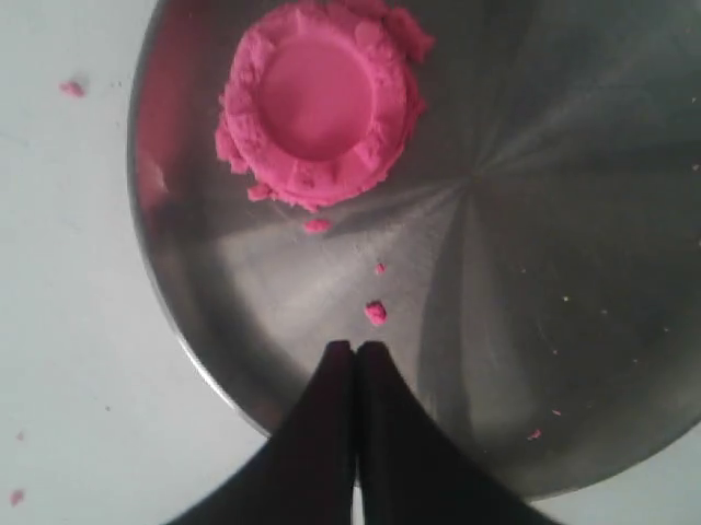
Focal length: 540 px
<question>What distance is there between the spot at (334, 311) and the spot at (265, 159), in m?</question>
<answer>About 0.078 m, straight-line.</answer>
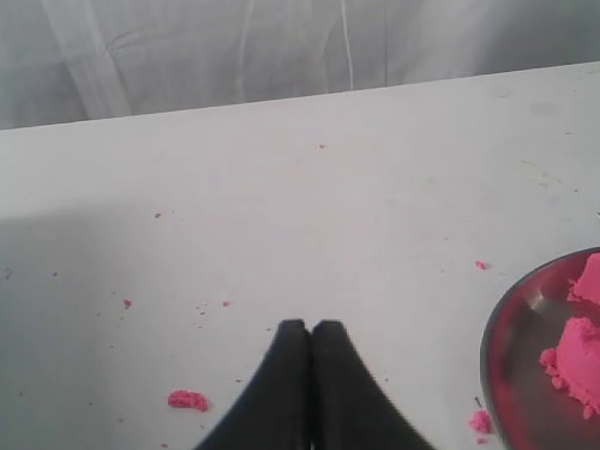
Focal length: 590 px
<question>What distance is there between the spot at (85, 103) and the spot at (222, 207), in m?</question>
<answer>About 0.370 m, straight-line.</answer>
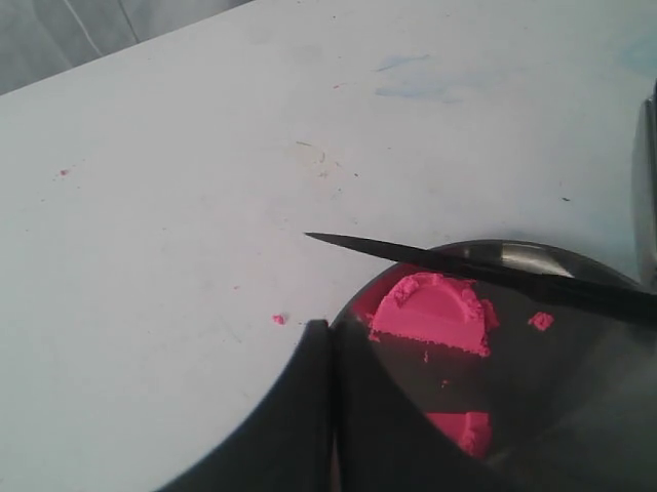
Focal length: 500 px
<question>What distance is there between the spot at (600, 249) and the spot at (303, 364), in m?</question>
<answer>About 0.338 m, straight-line.</answer>
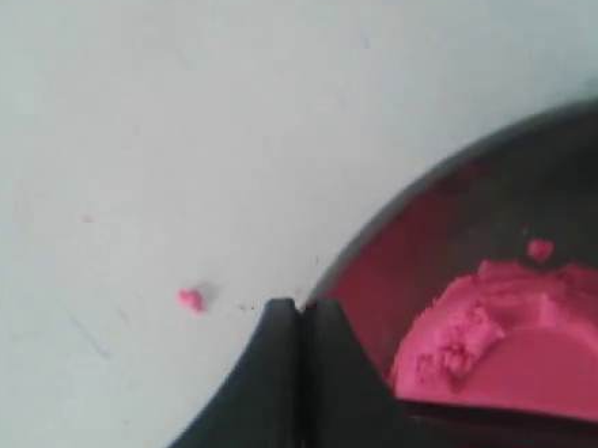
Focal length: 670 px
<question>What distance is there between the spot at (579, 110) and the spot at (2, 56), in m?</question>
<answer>About 0.186 m, straight-line.</answer>
